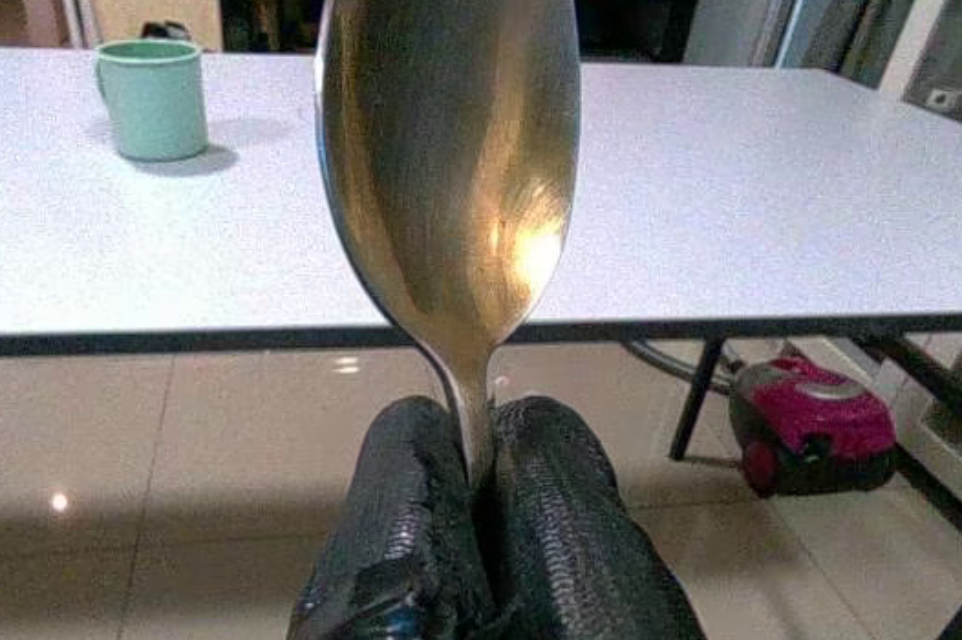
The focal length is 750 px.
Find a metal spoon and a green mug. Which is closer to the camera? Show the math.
Metal spoon: pixel (447, 59), depth ≈ 10.2 cm
Green mug: pixel (147, 77), depth ≈ 54.8 cm
Depths: 10.2 < 54.8
Closer: metal spoon
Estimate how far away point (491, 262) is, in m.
0.110
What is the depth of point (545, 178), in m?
0.118
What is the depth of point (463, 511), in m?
0.068
